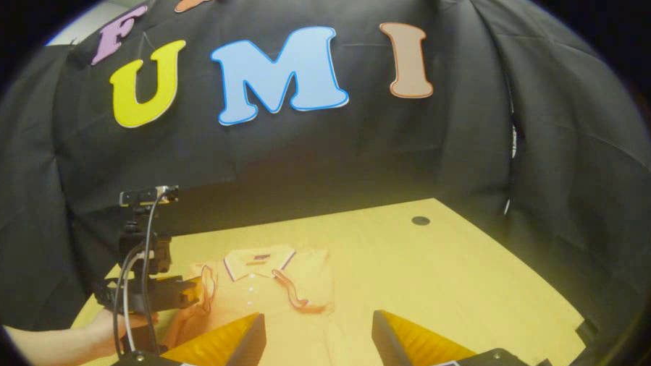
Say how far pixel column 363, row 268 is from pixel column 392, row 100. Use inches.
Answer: Around 20.5 in.
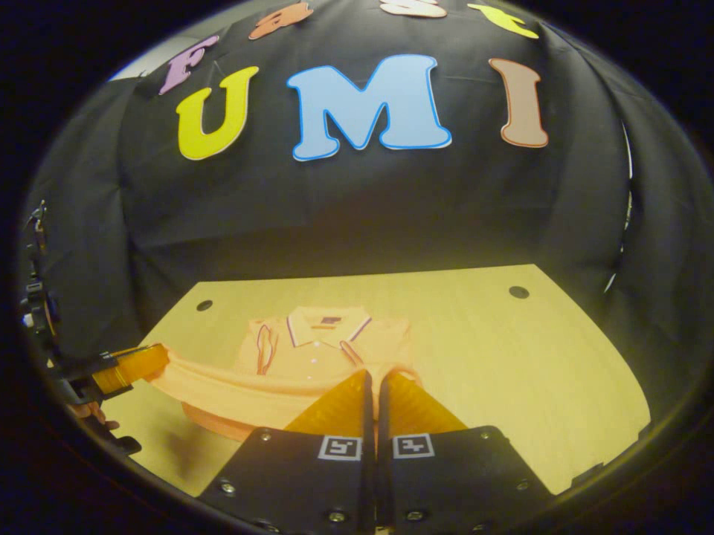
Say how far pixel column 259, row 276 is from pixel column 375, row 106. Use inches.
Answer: Around 23.4 in.
